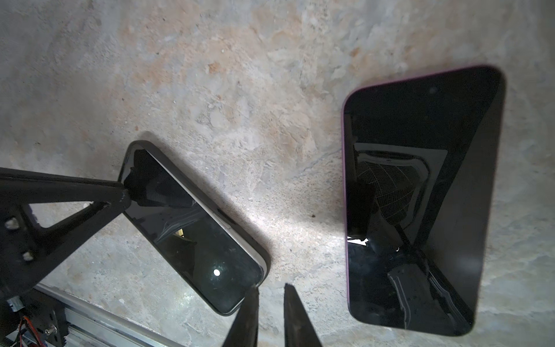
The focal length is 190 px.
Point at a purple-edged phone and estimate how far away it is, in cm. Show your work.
Position in the image: (420, 195)
Endpoints: (397, 328), (426, 76)
Size in pixels = sqrt((426 - 397)^2 + (328 - 76)^2) = 254 px
Real size ≈ 14.3 cm
Depth = focal length * real size / size in pixels = 190 * 14.3 / 254 = 10.7 cm
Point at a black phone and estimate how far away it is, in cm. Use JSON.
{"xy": [192, 228], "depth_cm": 16.1}
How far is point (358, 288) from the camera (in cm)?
13.2
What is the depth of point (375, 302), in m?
0.130
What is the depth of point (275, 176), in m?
0.142
